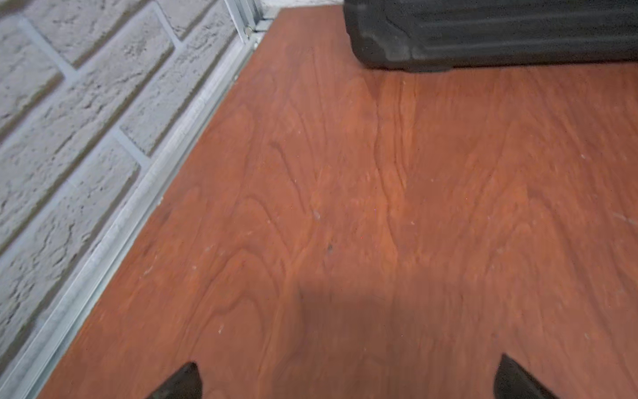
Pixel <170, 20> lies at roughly 33.9 cm from the camera.
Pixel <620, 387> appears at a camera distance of 11.5 cm.
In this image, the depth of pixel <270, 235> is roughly 20.8 cm.
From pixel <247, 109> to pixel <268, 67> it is 6.3 cm.
